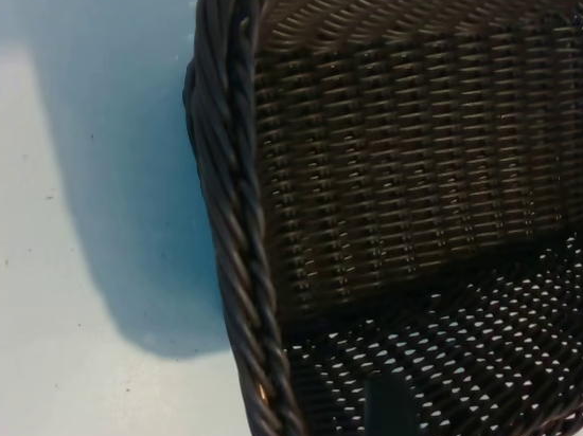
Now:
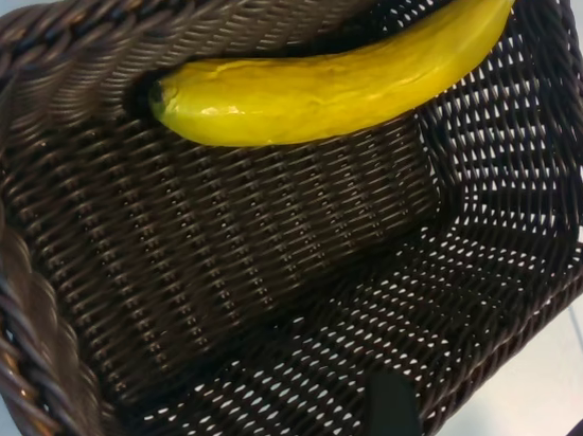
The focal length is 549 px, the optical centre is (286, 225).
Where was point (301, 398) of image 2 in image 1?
[435, 369]
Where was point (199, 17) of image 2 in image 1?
out of view
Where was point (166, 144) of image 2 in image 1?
[359, 91]
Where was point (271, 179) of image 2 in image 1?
[443, 150]
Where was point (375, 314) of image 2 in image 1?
[516, 309]
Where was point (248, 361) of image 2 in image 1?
[383, 322]
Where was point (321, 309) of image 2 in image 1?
[460, 291]
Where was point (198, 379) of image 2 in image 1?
[333, 327]
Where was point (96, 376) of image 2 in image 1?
hidden
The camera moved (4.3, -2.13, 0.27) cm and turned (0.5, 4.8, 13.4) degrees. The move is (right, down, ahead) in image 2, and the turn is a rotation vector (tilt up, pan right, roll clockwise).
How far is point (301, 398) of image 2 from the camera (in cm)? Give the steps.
Match in image 1: (435, 369)
Lens distortion: small
With the camera's turn undone = (435, 369) rotated by (-0.5, -4.8, -13.4) degrees = (416, 339)
Disparity in x = 416 - 301 = 115 px
Pixels from centre = 416 - 286 = 130 px
Depth = (focal length · move right - pixels from centre · move ahead) / disparity = (549 · 4.3 - 130 · 0.27) / 115 = (2360.7 - 35.1) / 115 = 2325.6 / 115 = 20.2 cm
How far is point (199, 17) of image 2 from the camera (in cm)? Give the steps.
Match in image 1: out of view, so can't triangulate
Estimated depth ≈ 15.4 cm
